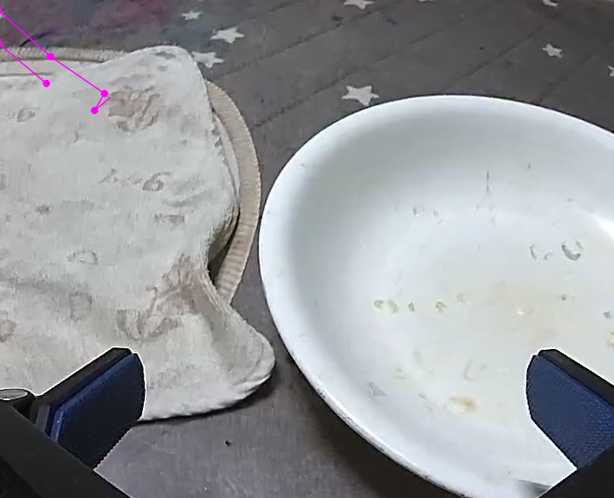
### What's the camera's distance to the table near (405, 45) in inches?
About 17.8 inches

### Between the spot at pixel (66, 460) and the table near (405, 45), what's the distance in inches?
About 16.8 inches

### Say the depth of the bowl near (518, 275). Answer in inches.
About 11.0 inches

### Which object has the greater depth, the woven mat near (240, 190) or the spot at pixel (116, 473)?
The woven mat near (240, 190)

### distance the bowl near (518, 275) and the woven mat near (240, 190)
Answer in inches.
About 5.5 inches

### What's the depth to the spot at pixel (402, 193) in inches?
About 11.6 inches

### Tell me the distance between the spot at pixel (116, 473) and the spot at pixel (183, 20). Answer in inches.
About 13.9 inches

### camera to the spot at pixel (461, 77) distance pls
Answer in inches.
About 16.6 inches

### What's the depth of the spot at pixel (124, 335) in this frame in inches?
About 9.5 inches

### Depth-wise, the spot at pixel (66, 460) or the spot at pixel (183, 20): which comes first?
The spot at pixel (66, 460)

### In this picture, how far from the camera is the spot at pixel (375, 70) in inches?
About 16.5 inches

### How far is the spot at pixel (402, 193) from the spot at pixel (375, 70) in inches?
About 6.1 inches

